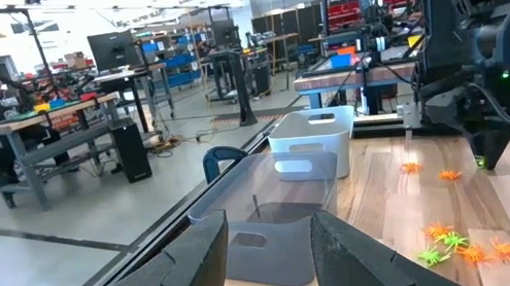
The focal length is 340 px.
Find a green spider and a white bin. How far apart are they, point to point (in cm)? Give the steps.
Green spider: pixel (431, 255), depth ≈ 34.9 cm
White bin: pixel (328, 121), depth ≈ 70.2 cm
Difference across the image ≈ 19.2 cm
Depth difference = 70.2 - 34.9 = 35.3 cm
Straight-line distance = √(difference across the image² + depth difference²) = √(19.2² + 35.3²) = 40.2 cm
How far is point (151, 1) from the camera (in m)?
4.774
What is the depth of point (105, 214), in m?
2.806
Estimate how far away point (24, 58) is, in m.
3.674
